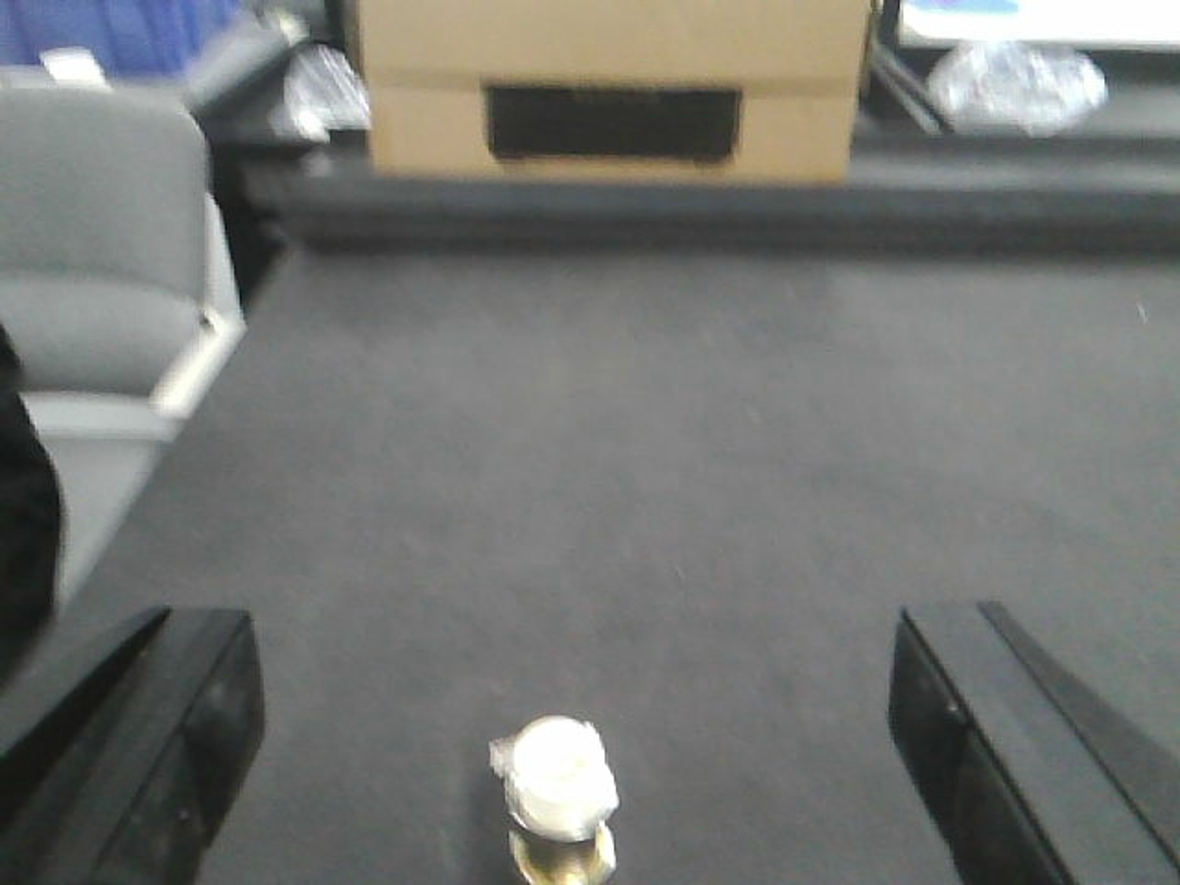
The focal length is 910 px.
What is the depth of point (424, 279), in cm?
86.2
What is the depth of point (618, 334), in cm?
77.7
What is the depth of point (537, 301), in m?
0.83
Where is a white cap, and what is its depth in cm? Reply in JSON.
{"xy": [559, 782], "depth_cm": 34.0}
